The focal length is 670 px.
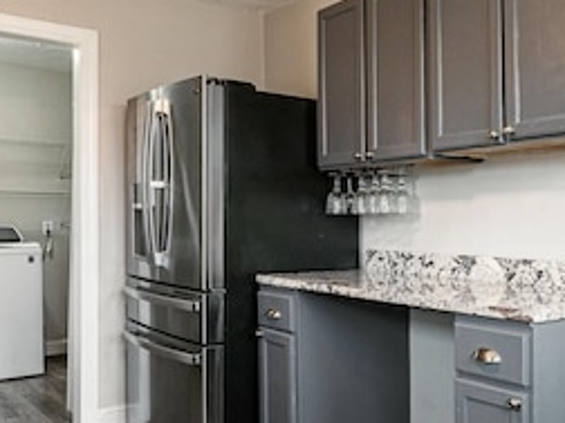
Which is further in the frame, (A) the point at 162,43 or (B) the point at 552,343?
(A) the point at 162,43

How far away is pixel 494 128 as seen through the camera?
2271mm

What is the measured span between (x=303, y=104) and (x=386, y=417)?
157 cm

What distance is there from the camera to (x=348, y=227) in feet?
11.4

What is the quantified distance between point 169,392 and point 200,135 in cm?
123

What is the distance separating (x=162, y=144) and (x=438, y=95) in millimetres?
1455

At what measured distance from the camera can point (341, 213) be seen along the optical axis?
3.28m

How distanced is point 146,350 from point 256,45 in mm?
2116

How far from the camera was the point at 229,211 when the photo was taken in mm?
3084

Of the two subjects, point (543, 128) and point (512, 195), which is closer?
point (543, 128)

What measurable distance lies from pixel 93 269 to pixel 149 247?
0.55 meters

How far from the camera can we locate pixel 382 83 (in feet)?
9.26

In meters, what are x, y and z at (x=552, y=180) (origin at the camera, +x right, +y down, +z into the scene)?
(1.06, -0.13, 2.50)

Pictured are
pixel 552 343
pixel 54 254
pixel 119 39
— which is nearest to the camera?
pixel 552 343

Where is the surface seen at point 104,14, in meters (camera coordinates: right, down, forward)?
(-0.95, -1.09, 4.03)

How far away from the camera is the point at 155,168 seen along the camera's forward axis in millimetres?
3442

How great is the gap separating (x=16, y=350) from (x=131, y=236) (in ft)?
6.81

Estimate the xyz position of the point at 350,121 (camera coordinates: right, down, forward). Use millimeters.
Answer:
(322, -399, 3014)

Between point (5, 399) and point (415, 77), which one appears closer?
point (415, 77)

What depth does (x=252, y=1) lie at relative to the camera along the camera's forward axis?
14.1 feet

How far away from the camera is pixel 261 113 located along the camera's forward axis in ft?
10.5

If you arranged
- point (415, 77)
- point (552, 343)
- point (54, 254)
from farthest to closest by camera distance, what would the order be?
1. point (54, 254)
2. point (415, 77)
3. point (552, 343)

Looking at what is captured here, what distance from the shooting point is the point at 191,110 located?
3165 mm
